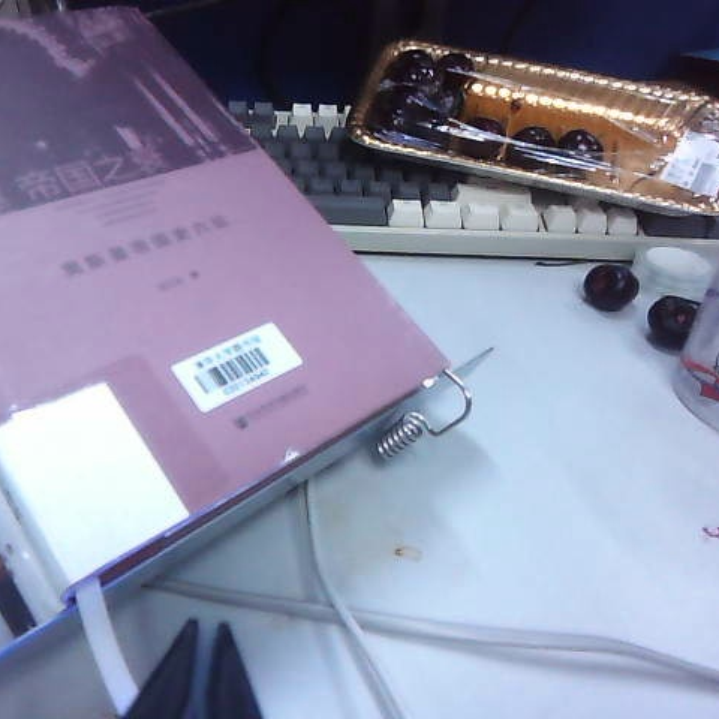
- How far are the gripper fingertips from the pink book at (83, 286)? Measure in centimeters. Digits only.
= 13.9
